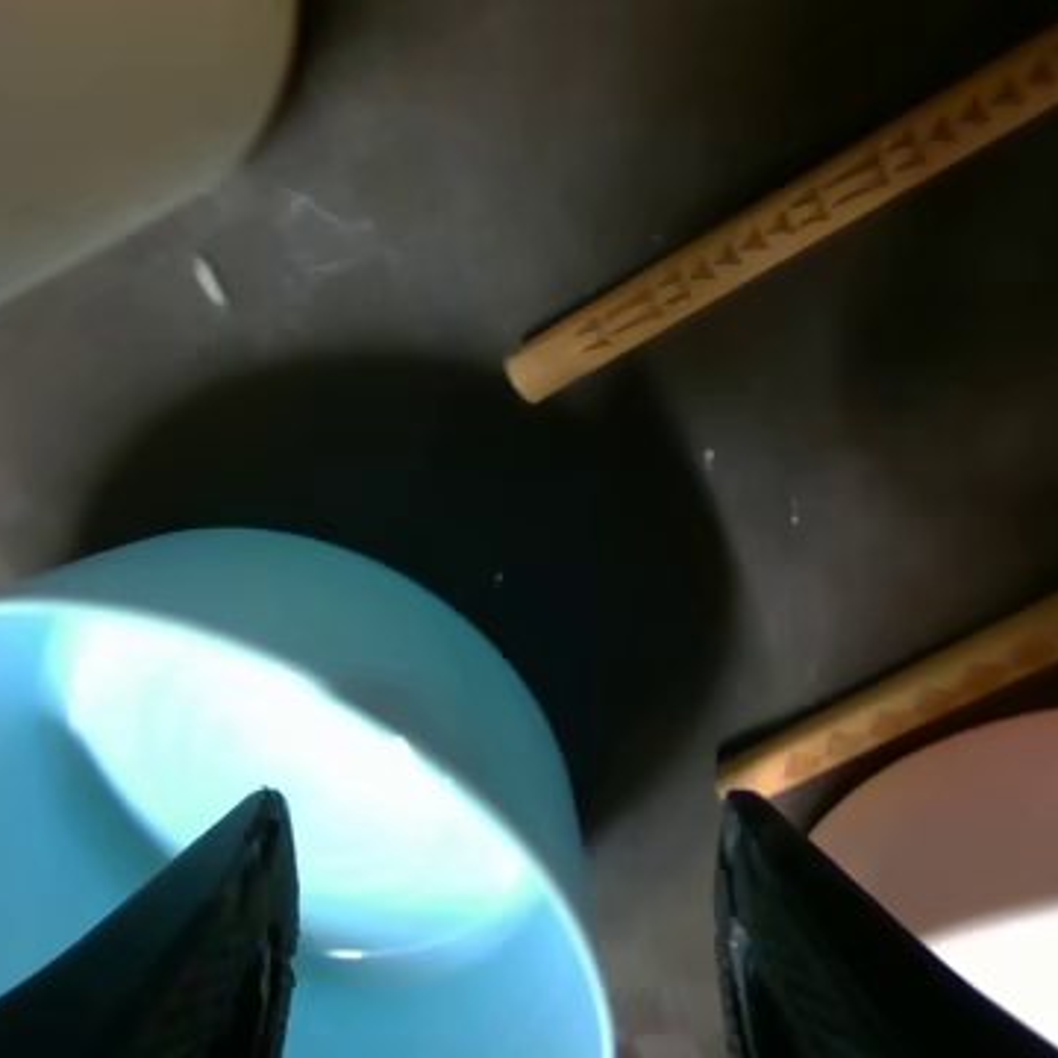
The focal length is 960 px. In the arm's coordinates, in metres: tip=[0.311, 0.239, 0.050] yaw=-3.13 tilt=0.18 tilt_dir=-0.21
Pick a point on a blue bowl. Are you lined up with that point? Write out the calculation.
Blue bowl: at (36, 733)
Spot straight below the gripper: (508, 810)
Error right in the image ≈ -0.090 m
Error up in the image ≈ -0.029 m, after correcting for the viewing angle (in raw pixels, the point is above the landing spot)
Image right, in the arm's axes = (cos(yaw), sin(yaw)) = (cos(-3.13), sin(-3.13)) = (-1.000, -0.012)
Image up, in the arm's axes = (-sin(yaw), cos(yaw)) = (0.012, -1.000)
Move = error right × image right + error up × image up = -0.090 × (-1.000, -0.012) + (-0.029) × (0.012, -1.000) = (0.090, 0.030) m
Goal = tip + move = (0.311, 0.239) + (0.090, 0.030) = (0.401, 0.269) m
Distance to move = √(0.090² + 0.030²) = 0.095 m
Lined up (within 0.02 m)? 0.095 ≥ 0.02, so no
